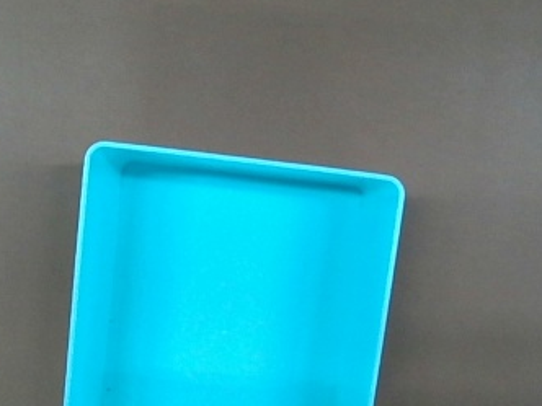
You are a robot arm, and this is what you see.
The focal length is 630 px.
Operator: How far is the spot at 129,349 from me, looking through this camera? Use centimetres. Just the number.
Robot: 57.3
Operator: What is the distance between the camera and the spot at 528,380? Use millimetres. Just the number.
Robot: 597
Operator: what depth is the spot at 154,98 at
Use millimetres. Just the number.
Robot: 573
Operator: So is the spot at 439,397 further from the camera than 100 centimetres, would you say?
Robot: nope
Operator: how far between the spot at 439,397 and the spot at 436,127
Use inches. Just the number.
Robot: 9.9
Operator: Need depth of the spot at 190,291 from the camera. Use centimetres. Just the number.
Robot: 57.5
